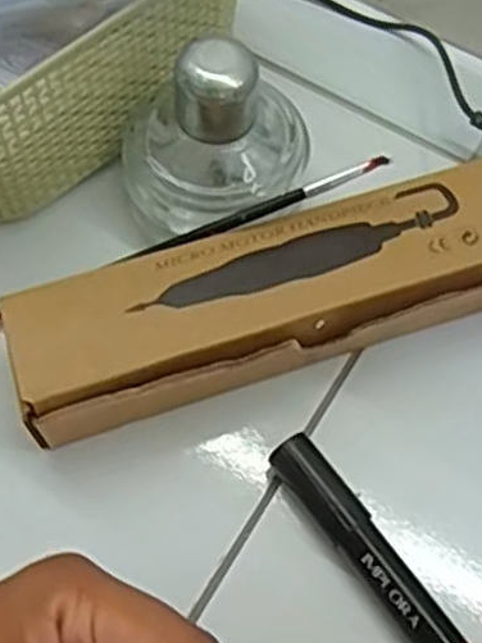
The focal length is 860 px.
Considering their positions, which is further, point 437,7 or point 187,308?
point 437,7

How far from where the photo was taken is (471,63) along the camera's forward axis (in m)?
0.407

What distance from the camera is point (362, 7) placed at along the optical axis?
419 millimetres

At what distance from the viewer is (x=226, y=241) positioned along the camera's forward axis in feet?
1.064

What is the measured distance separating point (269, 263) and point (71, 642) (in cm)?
15.7

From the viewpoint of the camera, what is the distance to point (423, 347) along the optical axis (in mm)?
347

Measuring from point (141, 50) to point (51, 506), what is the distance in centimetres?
17.6

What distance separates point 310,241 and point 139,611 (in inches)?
6.31

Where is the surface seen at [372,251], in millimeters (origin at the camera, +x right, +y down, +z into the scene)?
(49, -26, 321)

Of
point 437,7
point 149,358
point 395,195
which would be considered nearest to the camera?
point 149,358

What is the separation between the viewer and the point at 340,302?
0.311m

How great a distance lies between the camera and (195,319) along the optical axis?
0.308 m

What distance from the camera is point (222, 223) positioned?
32.9 centimetres

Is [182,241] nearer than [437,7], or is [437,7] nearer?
[182,241]

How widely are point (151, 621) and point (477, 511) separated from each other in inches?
6.89

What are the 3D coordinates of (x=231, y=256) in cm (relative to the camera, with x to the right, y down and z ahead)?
(-0.3, -2.4, 32.2)

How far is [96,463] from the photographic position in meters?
0.333

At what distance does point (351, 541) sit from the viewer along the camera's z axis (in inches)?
11.74

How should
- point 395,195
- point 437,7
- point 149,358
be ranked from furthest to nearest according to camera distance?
1. point 437,7
2. point 395,195
3. point 149,358

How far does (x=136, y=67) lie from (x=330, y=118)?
0.371 ft

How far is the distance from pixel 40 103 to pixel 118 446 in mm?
132

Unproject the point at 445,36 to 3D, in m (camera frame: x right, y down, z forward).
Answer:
(0.099, -0.138, 0.411)
